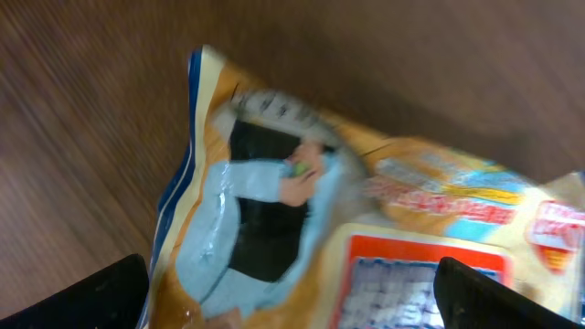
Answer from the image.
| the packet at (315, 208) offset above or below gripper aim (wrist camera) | Up by 16 millimetres. |
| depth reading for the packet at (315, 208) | 99 millimetres. |
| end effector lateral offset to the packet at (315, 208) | Right by 9 millimetres. |
